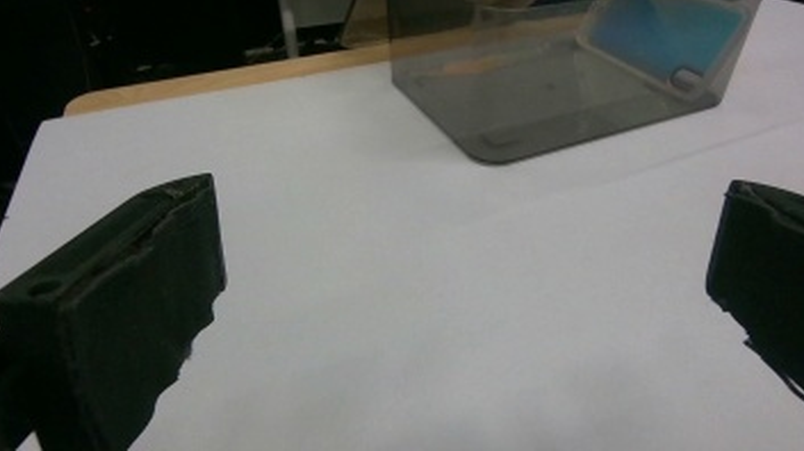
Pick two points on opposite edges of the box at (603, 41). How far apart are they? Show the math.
Physical span: about 25.8 cm
Opposite edges: (392, 61), (748, 28)
Apparent span = sqrt((748 - 392)^2 + (61 - 28)^2) = 358 px
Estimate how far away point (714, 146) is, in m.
0.334
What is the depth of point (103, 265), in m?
0.062
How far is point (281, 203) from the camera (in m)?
0.287
